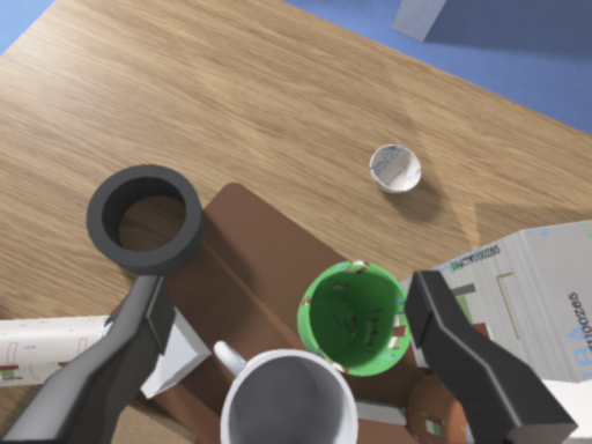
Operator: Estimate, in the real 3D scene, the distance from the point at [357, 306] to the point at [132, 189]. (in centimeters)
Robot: 25.8 cm.
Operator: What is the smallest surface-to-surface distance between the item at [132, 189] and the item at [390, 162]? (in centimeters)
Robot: 19.5 cm.
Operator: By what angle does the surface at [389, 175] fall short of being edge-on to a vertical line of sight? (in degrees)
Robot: 90 degrees.
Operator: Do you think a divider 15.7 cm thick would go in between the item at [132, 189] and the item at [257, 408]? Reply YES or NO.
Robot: NO.
